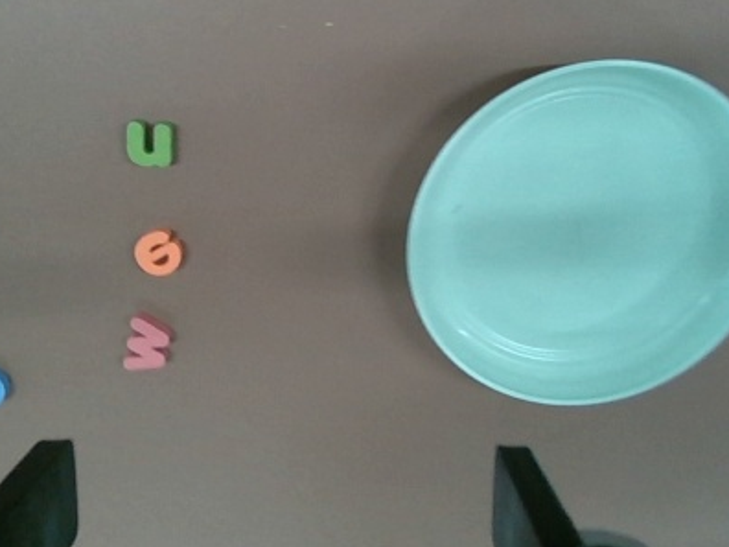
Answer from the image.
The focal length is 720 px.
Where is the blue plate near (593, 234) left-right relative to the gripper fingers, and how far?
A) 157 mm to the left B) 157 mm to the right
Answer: B
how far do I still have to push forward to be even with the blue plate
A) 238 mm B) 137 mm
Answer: A
